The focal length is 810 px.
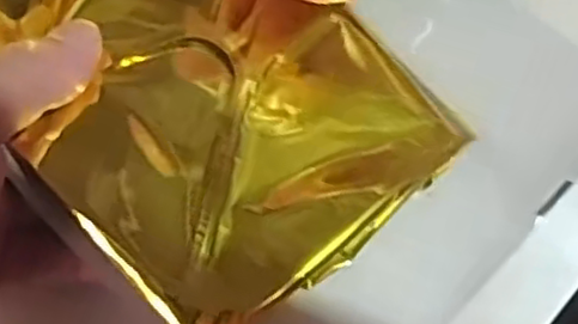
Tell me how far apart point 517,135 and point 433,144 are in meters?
0.028

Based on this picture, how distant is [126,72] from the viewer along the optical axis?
23.7 centimetres

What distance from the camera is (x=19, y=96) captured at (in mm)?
196

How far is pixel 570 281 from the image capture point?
0.840 ft

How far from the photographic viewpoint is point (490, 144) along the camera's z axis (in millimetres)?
263

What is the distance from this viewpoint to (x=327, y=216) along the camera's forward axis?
241mm

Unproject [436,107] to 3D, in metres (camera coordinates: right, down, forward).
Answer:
(0.047, -0.018, 0.264)

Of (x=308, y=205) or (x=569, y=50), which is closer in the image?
(x=308, y=205)

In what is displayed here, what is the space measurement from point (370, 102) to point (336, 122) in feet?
0.051

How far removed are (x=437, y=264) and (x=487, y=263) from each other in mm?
16

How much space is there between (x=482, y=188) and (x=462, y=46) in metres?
0.047

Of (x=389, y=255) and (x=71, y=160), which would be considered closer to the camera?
(x=71, y=160)

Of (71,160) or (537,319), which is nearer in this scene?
(71,160)

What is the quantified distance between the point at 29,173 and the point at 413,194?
0.117 meters

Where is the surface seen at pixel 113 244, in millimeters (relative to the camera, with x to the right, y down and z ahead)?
(-47, 22, 214)

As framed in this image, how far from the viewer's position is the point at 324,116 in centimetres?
24.7

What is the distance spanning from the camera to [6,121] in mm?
190

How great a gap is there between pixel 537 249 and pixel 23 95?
0.161 metres

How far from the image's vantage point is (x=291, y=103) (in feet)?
0.804

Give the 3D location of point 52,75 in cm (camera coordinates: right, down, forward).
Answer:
(-6.3, -2.3, 20.9)

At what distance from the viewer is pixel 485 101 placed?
26.6cm
